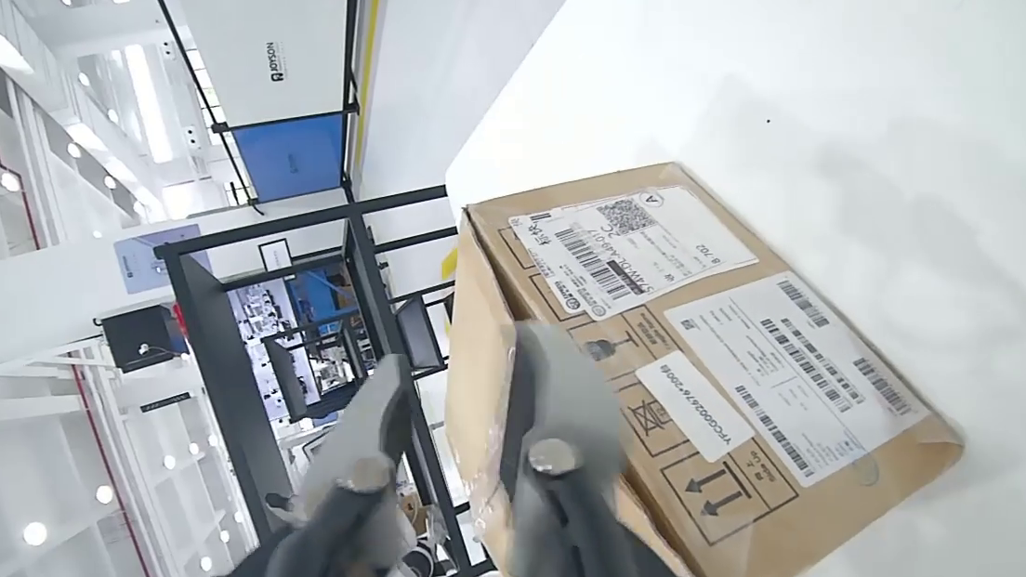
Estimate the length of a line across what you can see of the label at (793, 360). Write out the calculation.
Physical size ≈ 9.8 cm
Endpoints: (735, 288), (868, 451)
Apparent size = √((868 - 735)² + (451 - 288)²) = 210 px
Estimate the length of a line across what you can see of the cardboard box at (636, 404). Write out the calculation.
Physical size ≈ 22.7 cm
Endpoints: (461, 223), (799, 573)
Apparent size = √((799 - 461)² + (573 - 223)²) = 487 px
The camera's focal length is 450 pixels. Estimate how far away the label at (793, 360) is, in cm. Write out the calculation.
Depth = focal length · physical size / apparent size = 450 · 9.8 / 210 = 21.0 cm
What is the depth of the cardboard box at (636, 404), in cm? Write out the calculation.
Depth = focal length · physical size / apparent size = 450 · 22.7 / 487 = 21.0 cm
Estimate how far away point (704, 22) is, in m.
0.262
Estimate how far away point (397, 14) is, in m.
2.341
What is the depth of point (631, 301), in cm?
23.4
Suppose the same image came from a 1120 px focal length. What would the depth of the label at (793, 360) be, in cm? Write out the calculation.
Depth = focal length · physical size / apparent size = 1120 · 9.8 / 210 = 52.3 cm
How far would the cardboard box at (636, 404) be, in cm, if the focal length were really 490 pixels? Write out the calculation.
Depth = focal length · physical size / apparent size = 490 · 22.7 / 487 = 22.8 cm
